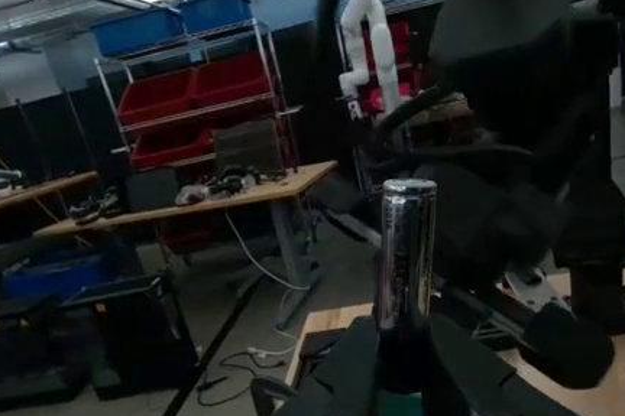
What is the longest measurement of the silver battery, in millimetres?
Approximately 30 mm.
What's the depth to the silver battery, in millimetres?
Approximately 89 mm.
